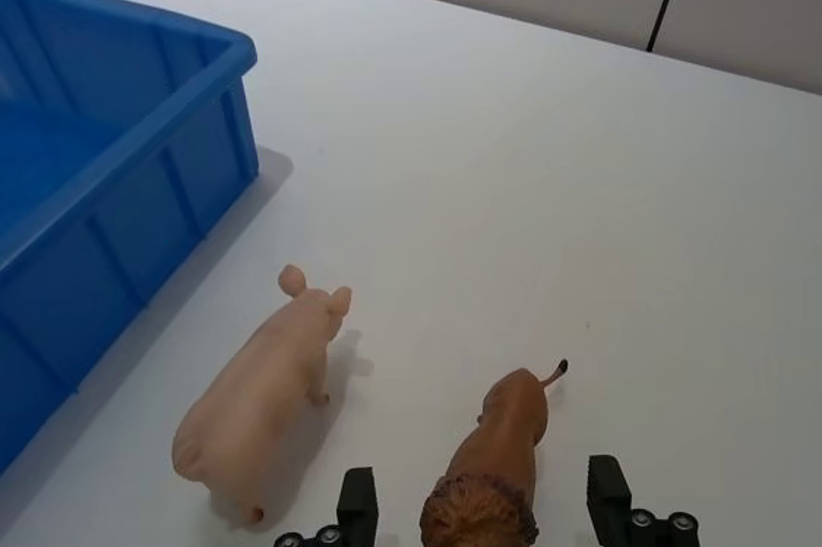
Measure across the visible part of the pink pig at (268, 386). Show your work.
Real size ≈ 8.0 cm
Edge pixels: (210, 490), (322, 291)
Size in the image = √((322 - 210)² + (490 - 291)²) = 228 px
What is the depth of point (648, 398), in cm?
25.0
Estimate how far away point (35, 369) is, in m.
0.20
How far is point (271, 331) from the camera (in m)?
0.20
